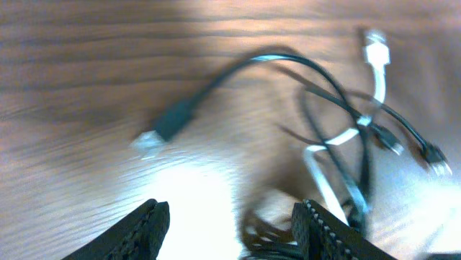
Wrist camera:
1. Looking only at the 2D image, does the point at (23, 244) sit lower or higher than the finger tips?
In the 2D image, the point at (23, 244) appears lower than the finger tips.
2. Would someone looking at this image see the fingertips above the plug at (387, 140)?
No.
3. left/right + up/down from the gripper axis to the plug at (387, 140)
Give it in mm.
Shift 142 mm right and 29 mm down.
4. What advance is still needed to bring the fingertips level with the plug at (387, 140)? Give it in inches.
Close to 4.5 in.
